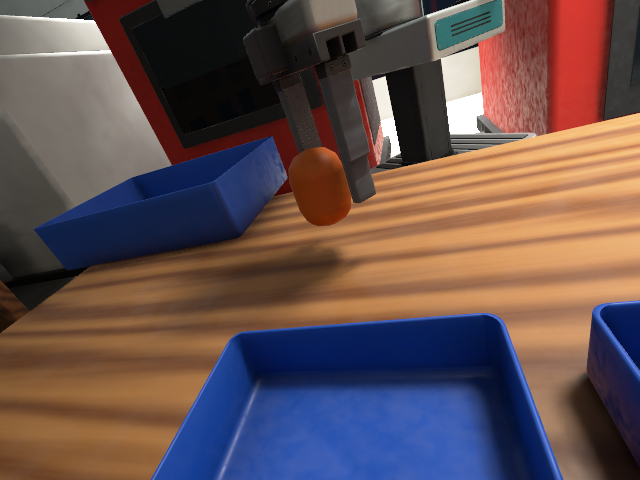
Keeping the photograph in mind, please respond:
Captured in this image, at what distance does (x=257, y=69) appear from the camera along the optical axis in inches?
11.42

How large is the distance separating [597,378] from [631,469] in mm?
40

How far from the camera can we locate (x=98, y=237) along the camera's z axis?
0.59 metres

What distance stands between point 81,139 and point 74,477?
10.157 feet

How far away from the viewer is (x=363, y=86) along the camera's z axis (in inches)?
91.82

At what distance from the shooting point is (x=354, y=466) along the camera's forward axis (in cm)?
18.2

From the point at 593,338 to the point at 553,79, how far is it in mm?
1750

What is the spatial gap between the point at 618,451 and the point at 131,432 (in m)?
0.31

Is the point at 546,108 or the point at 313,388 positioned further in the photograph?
the point at 546,108

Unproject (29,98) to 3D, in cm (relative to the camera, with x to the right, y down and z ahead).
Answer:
(-205.3, -100.0, 229.7)

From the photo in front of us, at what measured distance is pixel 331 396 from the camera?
22.5 cm

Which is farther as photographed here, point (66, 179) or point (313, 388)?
point (66, 179)

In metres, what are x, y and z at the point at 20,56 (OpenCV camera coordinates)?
(-2.110, -1.293, 2.290)

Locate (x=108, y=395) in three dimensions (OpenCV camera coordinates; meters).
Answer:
(-0.195, 0.144, 0.300)

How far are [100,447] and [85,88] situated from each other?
335.4cm

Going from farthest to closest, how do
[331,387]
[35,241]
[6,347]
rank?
[35,241] → [6,347] → [331,387]

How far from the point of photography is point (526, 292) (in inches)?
10.01

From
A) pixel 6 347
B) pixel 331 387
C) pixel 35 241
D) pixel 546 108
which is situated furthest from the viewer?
pixel 35 241

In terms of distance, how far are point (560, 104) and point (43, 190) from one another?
3.30m

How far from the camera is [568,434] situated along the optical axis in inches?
6.57

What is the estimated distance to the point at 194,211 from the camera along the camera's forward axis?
517mm

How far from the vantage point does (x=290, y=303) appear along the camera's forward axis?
1.103ft
